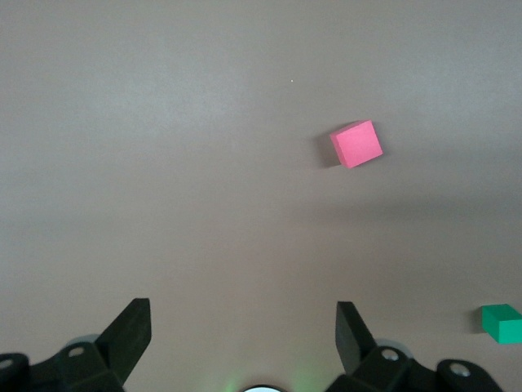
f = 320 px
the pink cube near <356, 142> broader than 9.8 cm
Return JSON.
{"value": false}
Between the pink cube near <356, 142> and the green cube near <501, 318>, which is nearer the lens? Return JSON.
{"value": "pink cube"}
